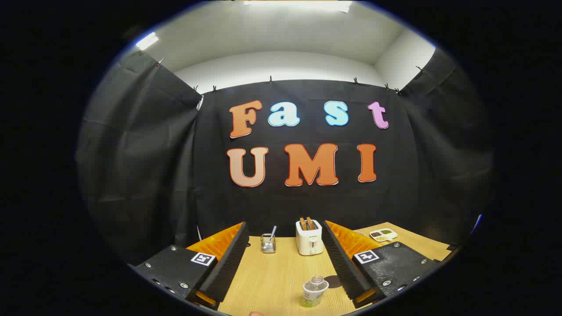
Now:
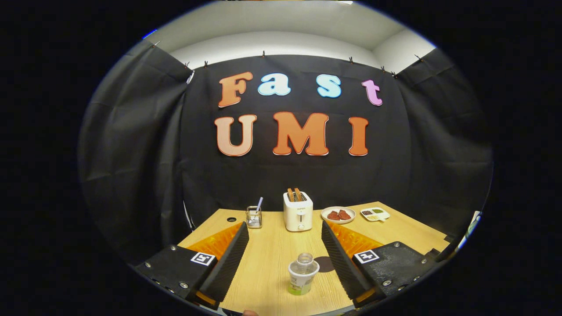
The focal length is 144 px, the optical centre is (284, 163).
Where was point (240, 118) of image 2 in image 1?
[252, 150]
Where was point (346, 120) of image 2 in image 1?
[354, 148]
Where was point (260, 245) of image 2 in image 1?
[275, 267]
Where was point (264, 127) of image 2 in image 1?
[276, 158]
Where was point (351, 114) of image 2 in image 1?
[359, 141]
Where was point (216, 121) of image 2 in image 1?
[228, 152]
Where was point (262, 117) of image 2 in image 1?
[273, 149]
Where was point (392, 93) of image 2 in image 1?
[397, 112]
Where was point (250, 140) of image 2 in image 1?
[263, 172]
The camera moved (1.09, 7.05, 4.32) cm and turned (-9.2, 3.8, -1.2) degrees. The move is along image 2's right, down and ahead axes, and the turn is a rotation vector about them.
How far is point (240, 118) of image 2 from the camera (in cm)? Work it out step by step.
Match in image 1: (252, 150)
Lens distortion: too large to triangulate
Depth ≈ 82.1 cm
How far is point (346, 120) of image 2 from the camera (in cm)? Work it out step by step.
Match in image 1: (354, 148)
Lens distortion: too large to triangulate
Depth ≈ 85.6 cm
